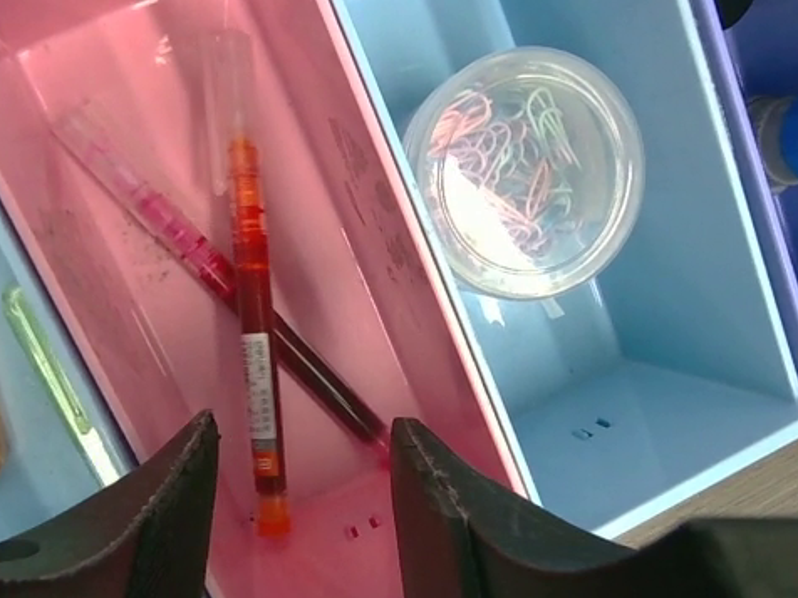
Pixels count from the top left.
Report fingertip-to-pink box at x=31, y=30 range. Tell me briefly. The pink box at x=31, y=30 is 12.8 centimetres away.
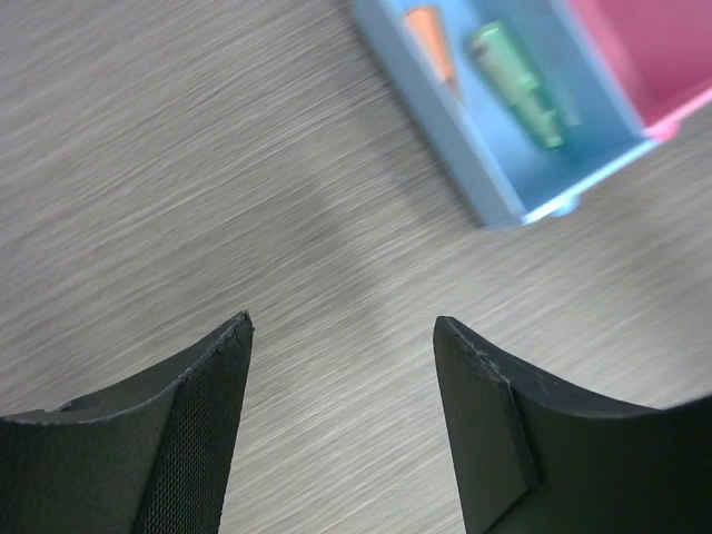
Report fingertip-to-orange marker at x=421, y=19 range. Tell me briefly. The orange marker at x=421, y=19 is 21.1 centimetres away.
